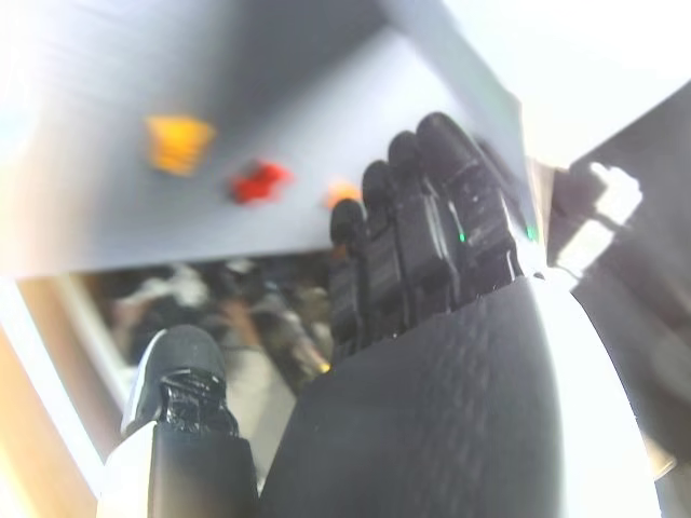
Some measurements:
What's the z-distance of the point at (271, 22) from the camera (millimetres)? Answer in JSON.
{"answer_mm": 220}
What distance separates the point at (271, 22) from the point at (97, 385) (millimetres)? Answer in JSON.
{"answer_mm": 503}
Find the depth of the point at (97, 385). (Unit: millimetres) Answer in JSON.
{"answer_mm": 475}
